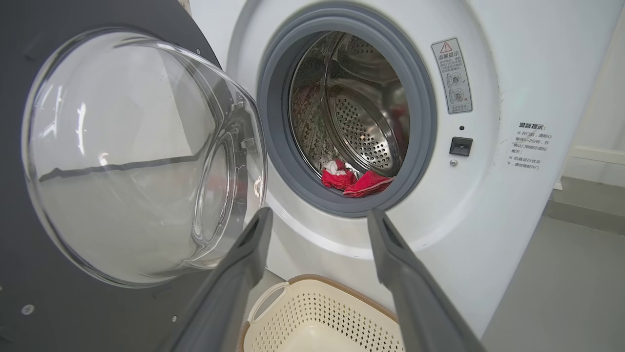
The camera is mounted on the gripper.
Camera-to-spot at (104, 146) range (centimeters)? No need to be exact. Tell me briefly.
Around 20cm.

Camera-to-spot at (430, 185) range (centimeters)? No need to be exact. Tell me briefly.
Around 33cm.

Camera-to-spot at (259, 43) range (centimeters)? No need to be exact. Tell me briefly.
Around 41cm.

